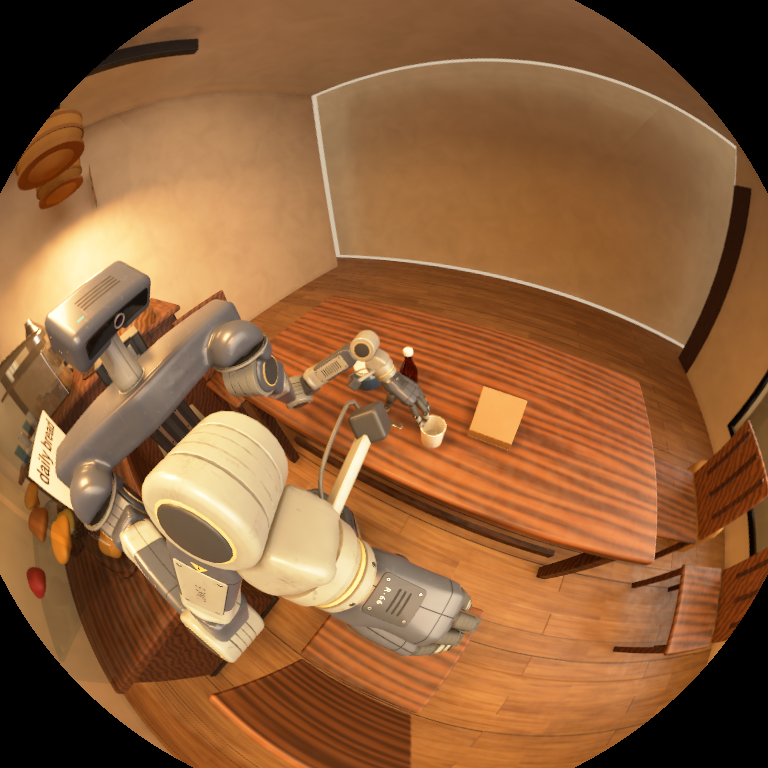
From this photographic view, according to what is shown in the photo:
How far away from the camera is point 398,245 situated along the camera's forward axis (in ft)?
13.71

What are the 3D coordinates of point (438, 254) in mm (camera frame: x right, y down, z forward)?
(922, -2191, 3930)

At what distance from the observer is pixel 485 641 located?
74.3cm

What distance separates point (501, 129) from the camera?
199.6 centimetres

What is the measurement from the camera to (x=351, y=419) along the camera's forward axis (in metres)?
0.17

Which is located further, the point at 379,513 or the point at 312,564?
the point at 379,513

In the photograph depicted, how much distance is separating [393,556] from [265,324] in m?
3.39

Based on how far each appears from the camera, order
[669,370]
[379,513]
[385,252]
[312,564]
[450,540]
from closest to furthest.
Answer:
[312,564] < [450,540] < [379,513] < [669,370] < [385,252]

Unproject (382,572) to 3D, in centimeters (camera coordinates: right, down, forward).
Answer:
(-0.1, 12.3, 13.8)

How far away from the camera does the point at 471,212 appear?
10.333 ft

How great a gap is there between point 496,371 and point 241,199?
3439 mm

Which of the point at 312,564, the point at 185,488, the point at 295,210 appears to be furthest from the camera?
the point at 295,210

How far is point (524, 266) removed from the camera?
10.774 ft

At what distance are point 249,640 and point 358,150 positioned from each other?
5.23 metres

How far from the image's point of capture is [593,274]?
2.69 meters

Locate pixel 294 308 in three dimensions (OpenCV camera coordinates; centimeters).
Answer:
(-121.2, -102.3, 325.5)

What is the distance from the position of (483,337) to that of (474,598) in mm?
1323

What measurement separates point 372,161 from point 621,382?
4.59 metres

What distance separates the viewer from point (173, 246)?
1852mm

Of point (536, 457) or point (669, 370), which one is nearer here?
point (536, 457)

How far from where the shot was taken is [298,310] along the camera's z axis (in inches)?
125.73

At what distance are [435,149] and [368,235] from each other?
2076 mm

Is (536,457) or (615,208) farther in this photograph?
(615,208)
